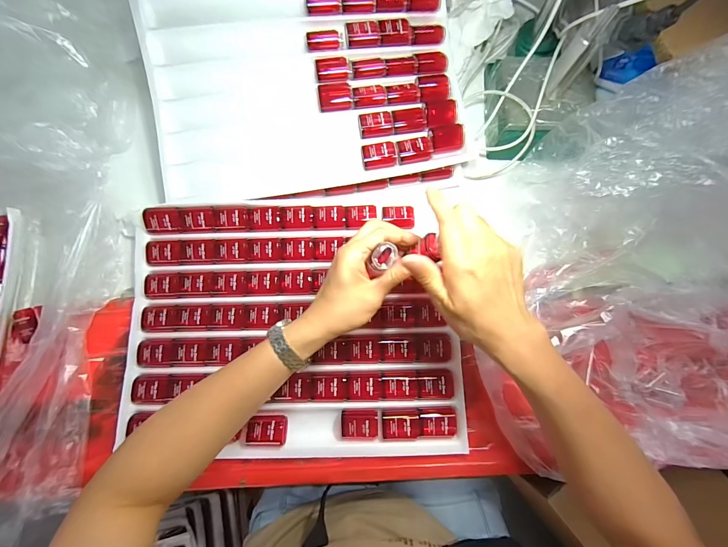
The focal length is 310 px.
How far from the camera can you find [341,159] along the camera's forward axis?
0.406 meters

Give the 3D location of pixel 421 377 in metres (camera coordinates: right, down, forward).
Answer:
(0.066, 0.118, 0.351)

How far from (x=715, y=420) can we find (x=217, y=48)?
0.725m

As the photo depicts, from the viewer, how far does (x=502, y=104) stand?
40.0 cm

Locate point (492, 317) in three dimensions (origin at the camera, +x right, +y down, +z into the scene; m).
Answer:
(0.102, 0.035, 0.246)

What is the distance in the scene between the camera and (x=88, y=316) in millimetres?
368

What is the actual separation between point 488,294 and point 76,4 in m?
0.621

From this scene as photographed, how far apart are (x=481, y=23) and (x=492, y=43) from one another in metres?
0.042

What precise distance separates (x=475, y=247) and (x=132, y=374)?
407mm

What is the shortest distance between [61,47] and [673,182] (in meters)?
0.614

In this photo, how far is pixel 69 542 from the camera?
20.5 cm

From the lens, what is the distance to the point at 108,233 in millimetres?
389

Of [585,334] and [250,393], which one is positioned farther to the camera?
[585,334]

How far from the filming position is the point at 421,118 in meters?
0.402

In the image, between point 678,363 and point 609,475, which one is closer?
point 609,475

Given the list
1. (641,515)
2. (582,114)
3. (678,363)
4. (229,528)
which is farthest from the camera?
(229,528)

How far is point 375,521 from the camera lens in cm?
34.4

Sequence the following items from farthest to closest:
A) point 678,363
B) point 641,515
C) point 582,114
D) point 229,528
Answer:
point 229,528
point 678,363
point 582,114
point 641,515

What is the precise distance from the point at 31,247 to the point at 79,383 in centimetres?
19.8

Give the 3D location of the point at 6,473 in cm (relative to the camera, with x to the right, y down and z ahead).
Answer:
(-39.4, 22.0, 34.2)

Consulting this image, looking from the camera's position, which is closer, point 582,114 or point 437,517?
point 582,114

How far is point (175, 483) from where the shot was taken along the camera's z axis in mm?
250

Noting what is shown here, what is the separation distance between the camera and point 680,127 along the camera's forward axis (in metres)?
0.272
